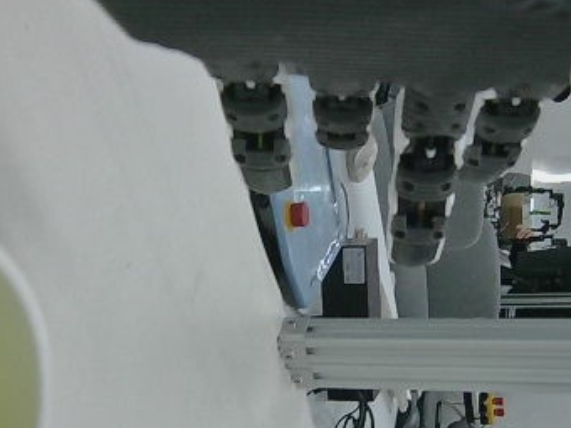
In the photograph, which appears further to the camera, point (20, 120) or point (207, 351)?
point (207, 351)

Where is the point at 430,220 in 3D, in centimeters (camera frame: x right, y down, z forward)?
(3.8, 0.2, 20.3)

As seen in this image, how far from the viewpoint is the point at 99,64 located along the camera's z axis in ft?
1.39

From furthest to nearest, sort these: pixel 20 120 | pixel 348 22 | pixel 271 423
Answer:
pixel 271 423 > pixel 20 120 > pixel 348 22

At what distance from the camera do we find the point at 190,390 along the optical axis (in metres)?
0.51

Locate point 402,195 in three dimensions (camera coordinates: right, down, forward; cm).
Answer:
(3.2, -0.5, 20.9)

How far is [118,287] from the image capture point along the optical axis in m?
0.43

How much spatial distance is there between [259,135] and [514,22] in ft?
0.38

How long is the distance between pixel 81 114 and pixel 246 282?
24.6cm

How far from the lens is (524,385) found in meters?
0.70

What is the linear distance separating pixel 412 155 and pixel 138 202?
0.929 feet

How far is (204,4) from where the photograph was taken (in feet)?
0.28

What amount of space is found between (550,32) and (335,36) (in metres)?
0.02

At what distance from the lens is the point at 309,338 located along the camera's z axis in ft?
2.30

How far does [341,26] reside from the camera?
8.5cm

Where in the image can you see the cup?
(24, 375)

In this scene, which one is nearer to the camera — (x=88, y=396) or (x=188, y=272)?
(x=88, y=396)

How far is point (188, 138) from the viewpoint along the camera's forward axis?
52.5 cm
